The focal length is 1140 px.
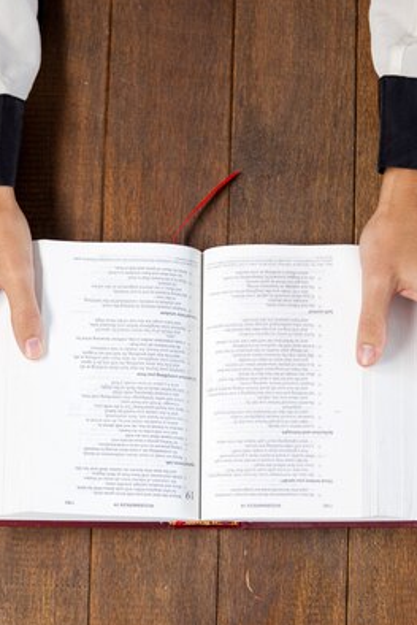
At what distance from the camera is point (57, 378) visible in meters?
1.03

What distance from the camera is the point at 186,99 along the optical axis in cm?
114

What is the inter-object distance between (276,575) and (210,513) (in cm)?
11

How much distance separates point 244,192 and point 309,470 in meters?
0.28

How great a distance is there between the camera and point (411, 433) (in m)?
1.03

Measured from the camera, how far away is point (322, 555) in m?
1.08

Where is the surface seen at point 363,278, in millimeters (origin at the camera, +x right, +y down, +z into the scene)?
(141, -31, 1031)

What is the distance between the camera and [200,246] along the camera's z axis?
1.11 meters

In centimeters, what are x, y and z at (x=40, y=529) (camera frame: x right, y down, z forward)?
(-16, 21, 108)

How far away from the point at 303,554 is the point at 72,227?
0.39m

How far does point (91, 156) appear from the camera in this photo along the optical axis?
1.13 meters

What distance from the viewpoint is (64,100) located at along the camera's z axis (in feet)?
3.73

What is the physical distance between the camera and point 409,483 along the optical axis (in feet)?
3.38

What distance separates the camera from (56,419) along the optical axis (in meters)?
1.03

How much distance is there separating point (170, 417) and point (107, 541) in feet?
0.48

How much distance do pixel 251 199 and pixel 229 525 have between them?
1.05ft

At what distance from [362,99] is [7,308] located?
16.1 inches

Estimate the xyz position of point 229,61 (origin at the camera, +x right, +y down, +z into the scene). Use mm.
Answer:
(21, -251, 1147)
